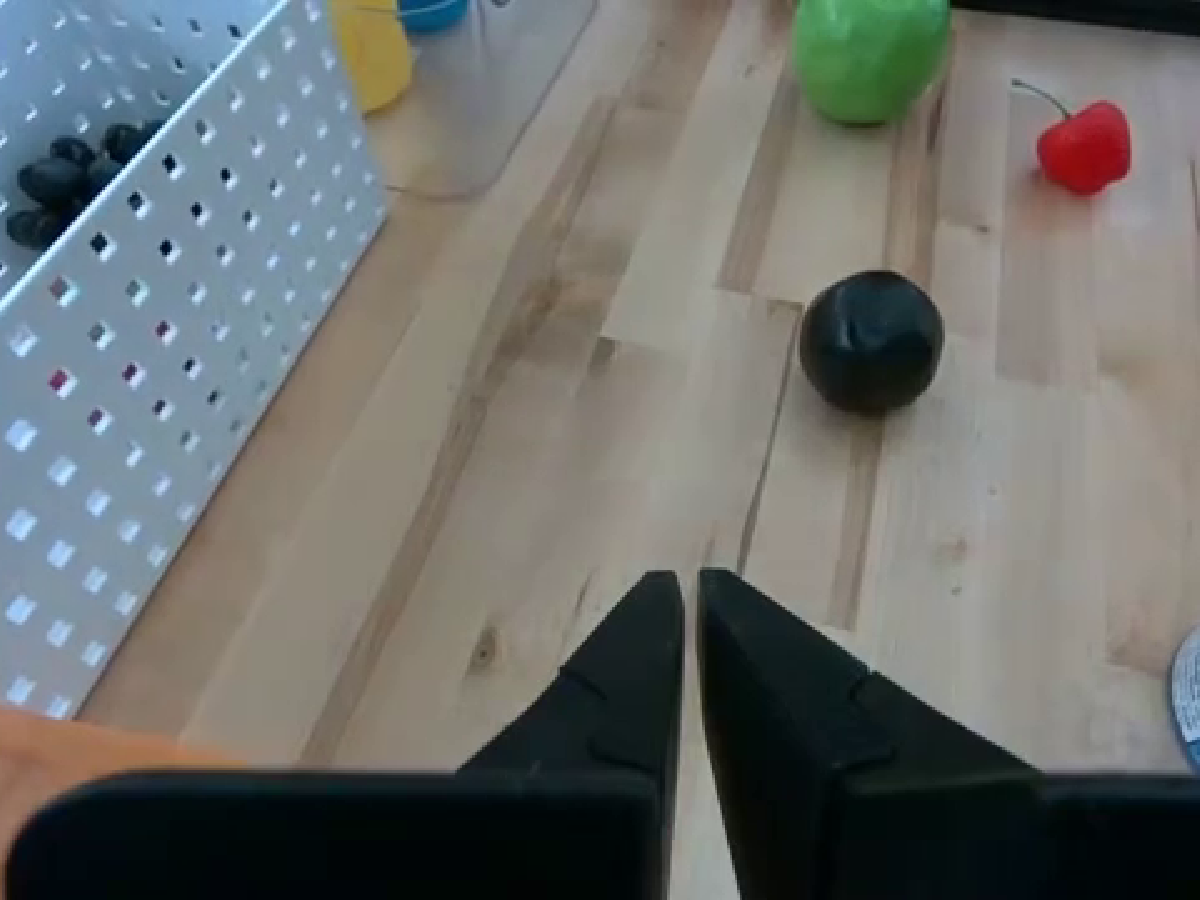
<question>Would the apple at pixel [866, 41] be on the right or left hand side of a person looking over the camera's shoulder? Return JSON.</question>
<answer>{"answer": "right"}</answer>
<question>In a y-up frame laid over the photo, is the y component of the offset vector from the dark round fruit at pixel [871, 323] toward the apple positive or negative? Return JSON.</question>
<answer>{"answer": "positive"}</answer>
